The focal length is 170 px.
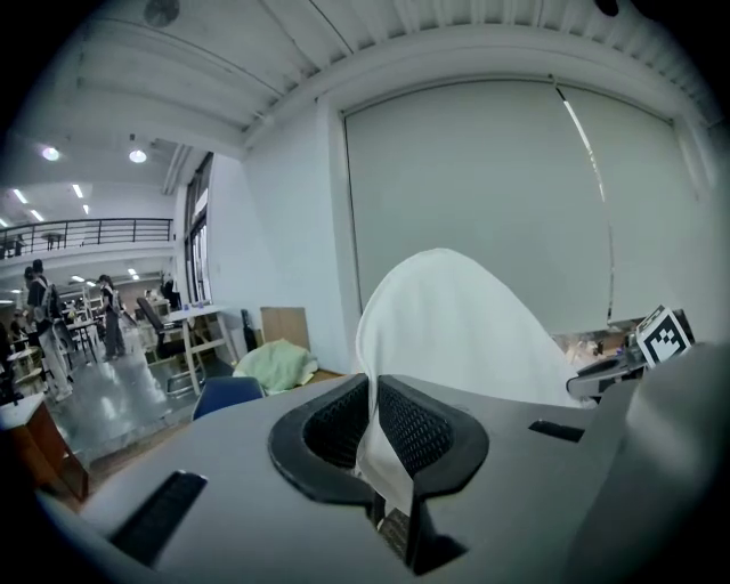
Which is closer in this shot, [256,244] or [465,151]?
[465,151]

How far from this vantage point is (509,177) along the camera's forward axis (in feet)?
2.369

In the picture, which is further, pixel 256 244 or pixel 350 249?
pixel 256 244

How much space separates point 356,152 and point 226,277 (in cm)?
195.0

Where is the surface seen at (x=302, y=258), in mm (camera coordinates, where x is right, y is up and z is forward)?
(-469, 220, 1145)

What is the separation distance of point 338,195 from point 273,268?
77.8 cm

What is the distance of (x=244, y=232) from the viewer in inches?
57.13

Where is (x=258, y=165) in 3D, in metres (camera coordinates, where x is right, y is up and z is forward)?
(-1.081, 1.199, 1.286)

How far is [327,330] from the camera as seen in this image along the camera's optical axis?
112.8 cm

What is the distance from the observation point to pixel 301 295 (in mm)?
1196

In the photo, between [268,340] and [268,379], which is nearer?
[268,379]

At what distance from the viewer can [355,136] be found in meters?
1.061

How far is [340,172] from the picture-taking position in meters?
1.059

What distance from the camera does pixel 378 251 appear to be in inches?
44.06

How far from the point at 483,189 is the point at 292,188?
1.270 meters

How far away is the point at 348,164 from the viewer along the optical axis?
1.119 m

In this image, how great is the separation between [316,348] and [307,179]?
47.64 inches

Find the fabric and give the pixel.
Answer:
[456, 330]
